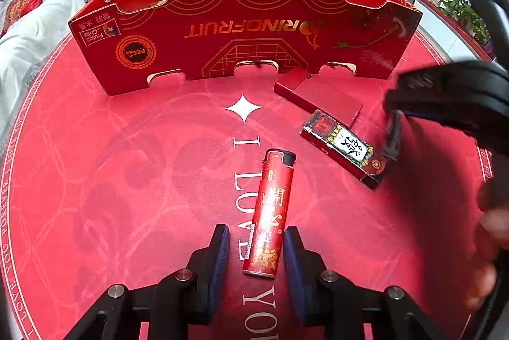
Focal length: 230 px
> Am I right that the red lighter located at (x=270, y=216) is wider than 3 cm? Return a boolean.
false
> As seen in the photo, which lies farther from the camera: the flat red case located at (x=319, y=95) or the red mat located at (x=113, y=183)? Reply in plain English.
Of the flat red case located at (x=319, y=95) and the red mat located at (x=113, y=183), the more distant from the viewpoint is the flat red case.
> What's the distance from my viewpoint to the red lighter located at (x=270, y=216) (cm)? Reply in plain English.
The estimated depth of the red lighter located at (x=270, y=216) from the camera is 12.4 cm.
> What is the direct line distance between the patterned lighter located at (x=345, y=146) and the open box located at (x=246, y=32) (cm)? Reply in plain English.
The direct distance between the patterned lighter located at (x=345, y=146) and the open box located at (x=246, y=32) works out to 10.8 cm.
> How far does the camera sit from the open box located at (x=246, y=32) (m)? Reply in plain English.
Looking through the camera, the open box located at (x=246, y=32) is about 0.141 m away.
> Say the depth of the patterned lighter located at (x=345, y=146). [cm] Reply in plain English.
Looking through the camera, the patterned lighter located at (x=345, y=146) is about 14.1 cm away.
